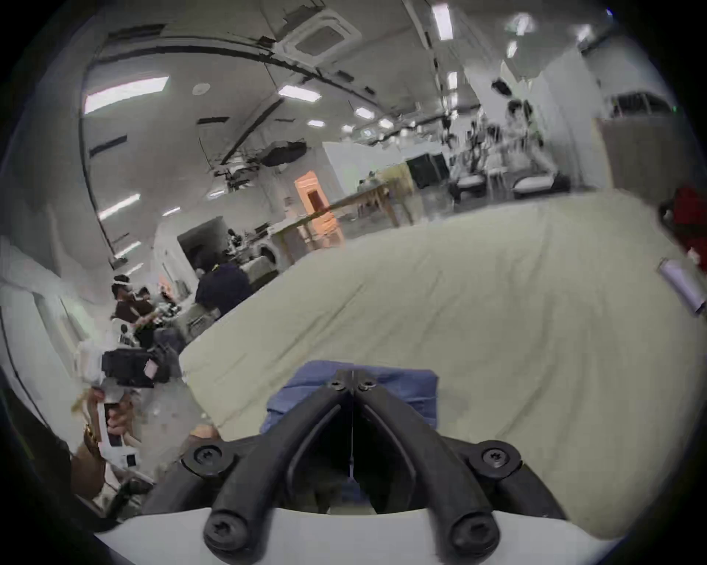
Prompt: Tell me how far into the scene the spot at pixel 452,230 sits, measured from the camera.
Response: The spot at pixel 452,230 sits about 0.73 m away.

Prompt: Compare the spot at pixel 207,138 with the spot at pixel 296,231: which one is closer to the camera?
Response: I'd say the spot at pixel 296,231.

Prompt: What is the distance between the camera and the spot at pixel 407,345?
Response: The depth is 0.32 m.

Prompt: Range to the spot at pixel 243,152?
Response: The depth is 6.01 m.

